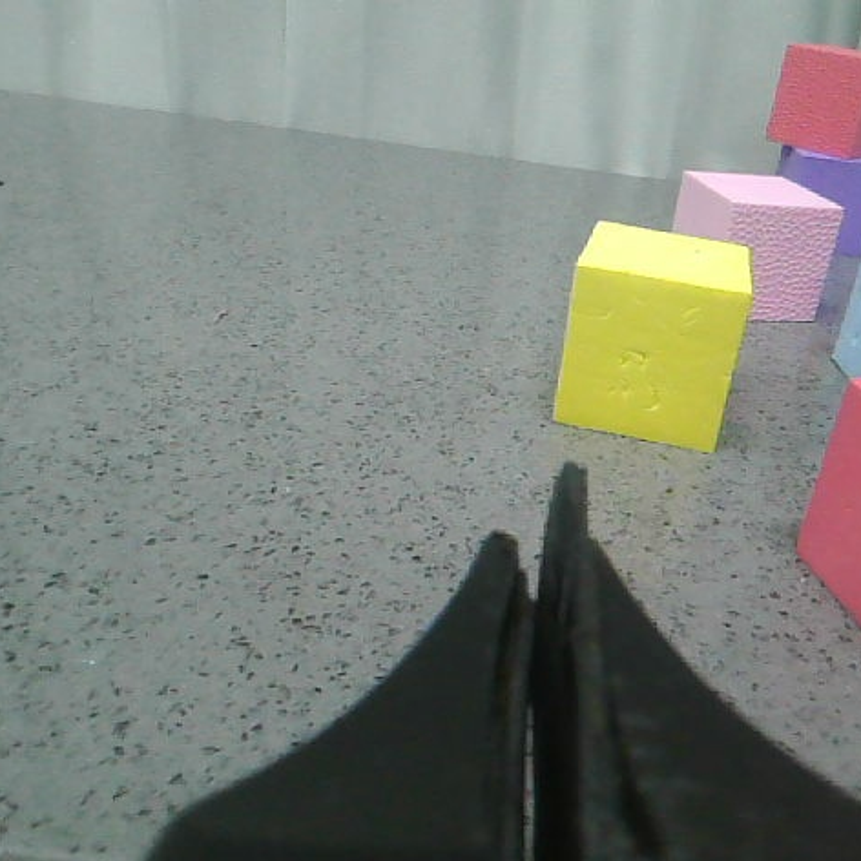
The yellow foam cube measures 5.8 cm across.
